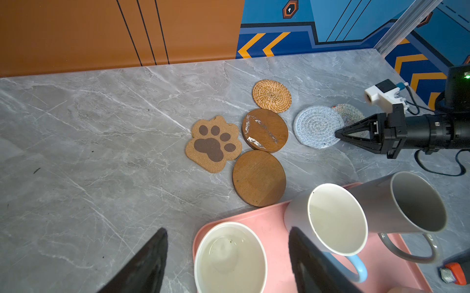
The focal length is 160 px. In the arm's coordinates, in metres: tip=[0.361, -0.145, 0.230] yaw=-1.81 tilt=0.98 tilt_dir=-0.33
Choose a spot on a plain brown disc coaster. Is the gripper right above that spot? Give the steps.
Plain brown disc coaster: at (258, 175)
Going straight down, the gripper lands at: (211, 240)
Offset right in the picture ≈ 0.090 m
Offset up in the picture ≈ 0.107 m
Picture right, in the arm's axes = (cos(yaw), sin(yaw)) = (cos(-1.81), sin(-1.81)) = (-0.237, -0.972)
Picture up, in the arm's axes = (-sin(yaw), cos(yaw)) = (0.972, -0.237)
Move = offset right · picture right + offset up · picture up = 0.090 · (-0.237, -0.972) + 0.107 · (0.972, -0.237) = (0.083, -0.113) m
New position = tip + move = (0.361, -0.145) + (0.083, -0.113) = (0.444, -0.258) m
Distance to move = √(0.083² + (-0.113)²) = 0.140 m
Lined up (within 0.02 m)? 0.140 ≥ 0.02, so no
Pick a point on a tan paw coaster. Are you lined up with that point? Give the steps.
Tan paw coaster: at (214, 147)
Going straight down, the gripper lands at: (211, 240)
Offset right in the picture ≈ 0.000 m
Offset up in the picture ≈ 0.164 m
Picture right, in the arm's axes = (cos(yaw), sin(yaw)) = (cos(-1.81), sin(-1.81)) = (-0.237, -0.972)
Picture up, in the arm's axes = (-sin(yaw), cos(yaw)) = (0.972, -0.237)
Move = offset right · picture right + offset up · picture up = 0.000 · (-0.237, -0.972) + 0.164 · (0.972, -0.237) = (0.159, -0.039) m
New position = tip + move = (0.361, -0.145) + (0.159, -0.039) = (0.520, -0.184) m
Distance to move = √(0.159² + (-0.039)²) = 0.164 m
Lined up (within 0.02 m)? 0.164 ≥ 0.02, so no
